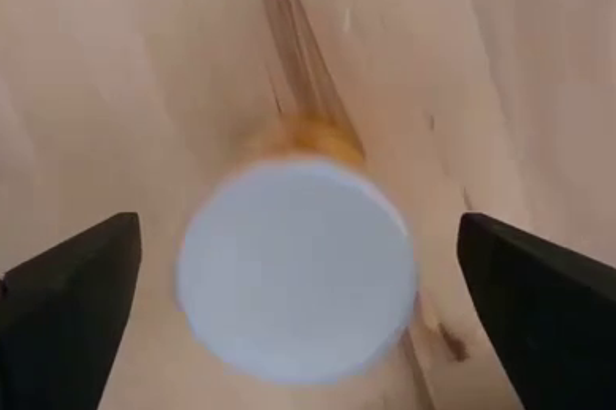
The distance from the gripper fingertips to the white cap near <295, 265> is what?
approx 2.1 cm
